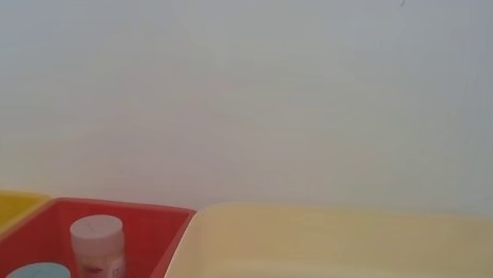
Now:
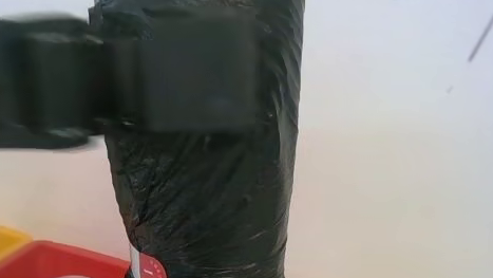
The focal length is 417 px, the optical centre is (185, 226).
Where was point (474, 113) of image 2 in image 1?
[426, 23]
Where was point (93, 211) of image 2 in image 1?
[101, 169]
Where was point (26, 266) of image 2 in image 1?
[50, 220]
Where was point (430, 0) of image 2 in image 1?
out of view
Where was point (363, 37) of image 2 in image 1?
out of view
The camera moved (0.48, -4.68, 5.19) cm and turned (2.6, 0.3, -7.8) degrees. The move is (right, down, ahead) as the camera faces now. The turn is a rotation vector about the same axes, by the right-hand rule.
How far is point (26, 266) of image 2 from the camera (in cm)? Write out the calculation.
Same point in image 1: (50, 220)
Lens distortion: small
Without the rotation = (50, 220) rotated by (-2.6, -0.3, 7.8) degrees = (48, 220)
Parallax in y = 220 - 266 = -46 px
Pixels from centre = 220 - 226 = -6 px
Depth = (focal length · move down - pixels from centre · move ahead) / parallax = (417 · (-4.68) - (-6) · 5.19) / (-46) = (-1951.56 - (-31.14)) / (-46) = -1920.42 / (-46) = 41.7 cm
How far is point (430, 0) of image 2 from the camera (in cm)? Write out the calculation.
Same point in image 1: out of view, so can't triangulate
Depth ≈ 33.2 cm
